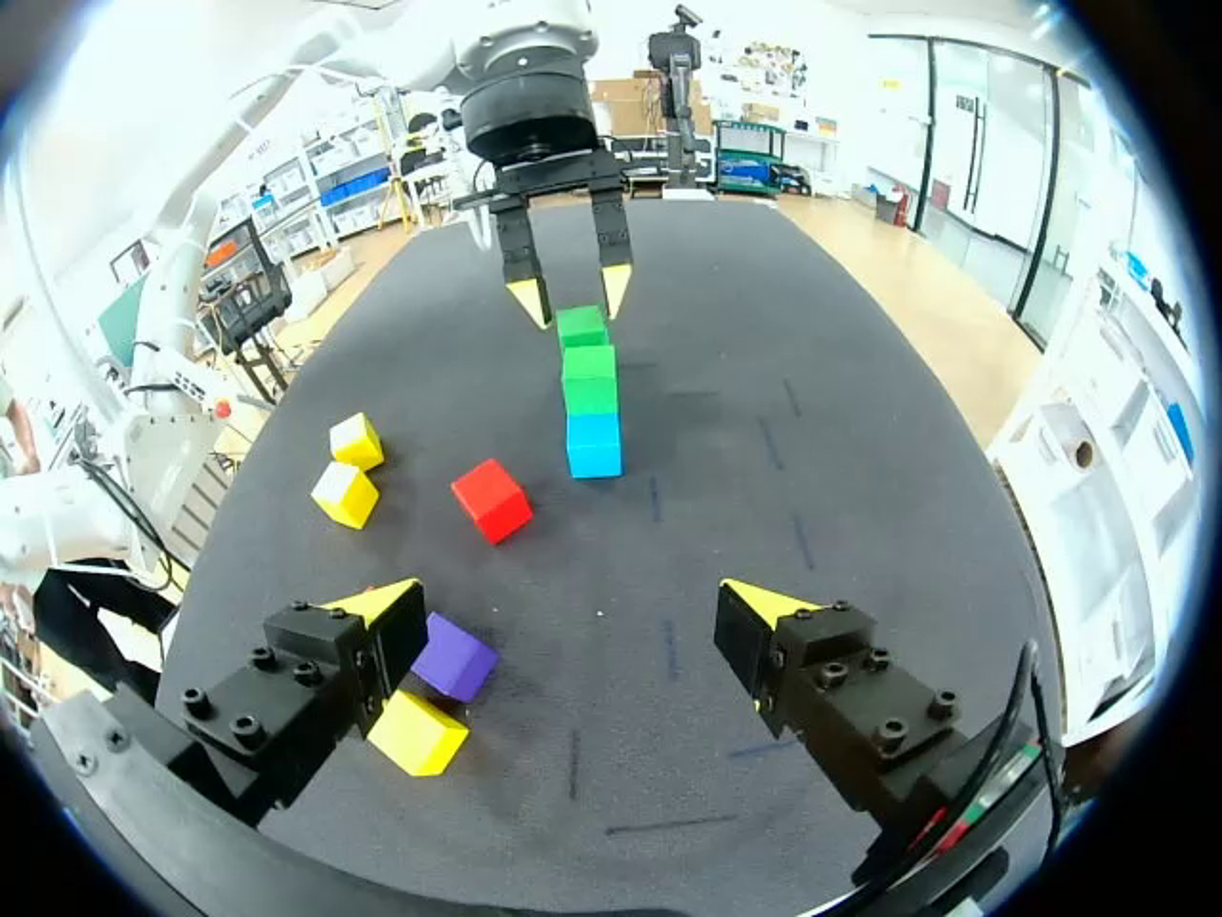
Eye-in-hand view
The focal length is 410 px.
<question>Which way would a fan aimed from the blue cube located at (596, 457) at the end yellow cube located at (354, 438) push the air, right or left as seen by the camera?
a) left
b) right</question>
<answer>a</answer>
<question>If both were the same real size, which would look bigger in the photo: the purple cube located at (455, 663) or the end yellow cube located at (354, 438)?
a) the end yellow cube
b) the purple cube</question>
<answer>b</answer>
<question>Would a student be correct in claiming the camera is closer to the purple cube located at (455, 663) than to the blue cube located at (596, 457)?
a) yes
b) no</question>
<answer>a</answer>
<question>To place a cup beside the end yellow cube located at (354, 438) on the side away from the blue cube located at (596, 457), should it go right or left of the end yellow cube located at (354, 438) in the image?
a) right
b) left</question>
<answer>b</answer>
